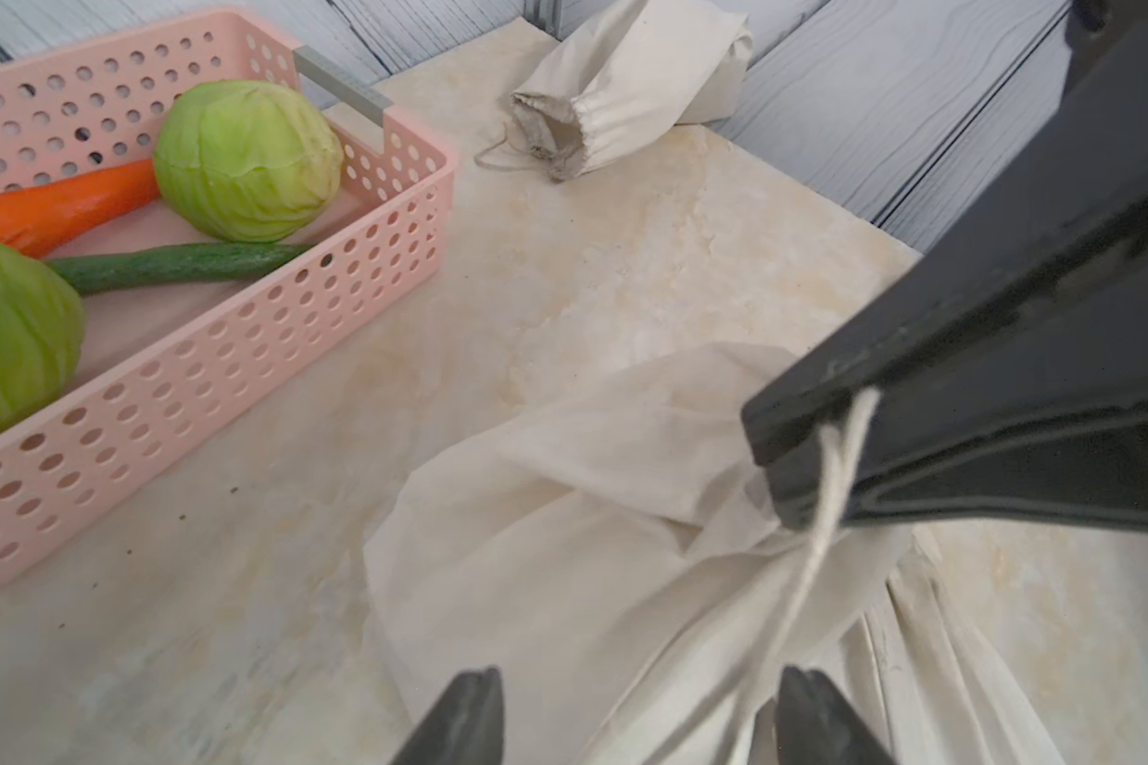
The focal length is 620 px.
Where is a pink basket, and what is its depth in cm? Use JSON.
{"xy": [184, 349], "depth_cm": 26.6}
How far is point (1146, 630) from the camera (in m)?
0.375
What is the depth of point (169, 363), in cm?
26.1
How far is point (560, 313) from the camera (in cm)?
41.5
